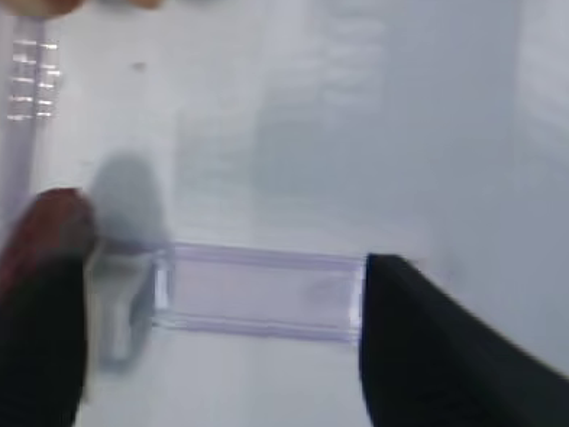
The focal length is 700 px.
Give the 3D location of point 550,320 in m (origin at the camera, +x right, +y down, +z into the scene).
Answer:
(0.103, 0.041, 0.290)

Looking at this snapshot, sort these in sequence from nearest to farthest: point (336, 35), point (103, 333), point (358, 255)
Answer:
point (103, 333), point (336, 35), point (358, 255)

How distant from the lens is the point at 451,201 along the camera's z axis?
276 millimetres

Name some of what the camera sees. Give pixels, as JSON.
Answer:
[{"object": "clear plastic holder", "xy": [256, 291]}]

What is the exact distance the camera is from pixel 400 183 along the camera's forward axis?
27.2 cm

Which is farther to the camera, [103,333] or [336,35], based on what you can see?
[336,35]

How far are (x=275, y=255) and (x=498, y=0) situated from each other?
125mm

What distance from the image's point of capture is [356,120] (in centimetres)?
26.6

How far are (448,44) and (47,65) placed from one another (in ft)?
0.48

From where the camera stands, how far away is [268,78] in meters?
0.26

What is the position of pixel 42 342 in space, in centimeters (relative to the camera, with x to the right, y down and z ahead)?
(-3.3, 1.7, 9.5)

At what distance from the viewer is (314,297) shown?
0.28 metres

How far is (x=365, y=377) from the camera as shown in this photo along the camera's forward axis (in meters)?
0.12

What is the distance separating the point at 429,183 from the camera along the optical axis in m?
0.27

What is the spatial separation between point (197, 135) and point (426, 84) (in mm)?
87

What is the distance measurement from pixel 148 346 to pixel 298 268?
6.7cm

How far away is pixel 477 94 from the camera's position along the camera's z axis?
0.875 feet

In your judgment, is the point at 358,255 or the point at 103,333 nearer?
the point at 103,333
